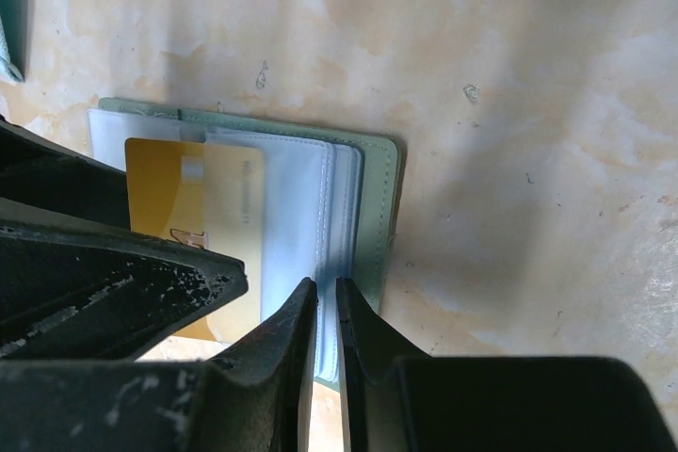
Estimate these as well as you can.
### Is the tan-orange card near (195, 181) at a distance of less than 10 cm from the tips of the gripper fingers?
yep

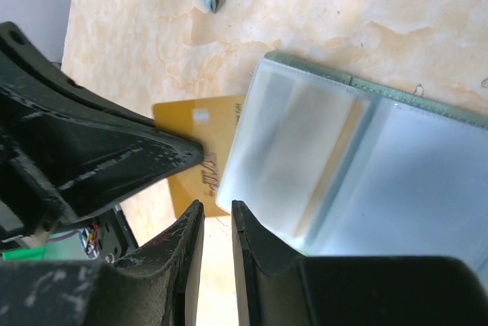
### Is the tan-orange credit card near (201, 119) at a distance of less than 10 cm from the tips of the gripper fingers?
yep

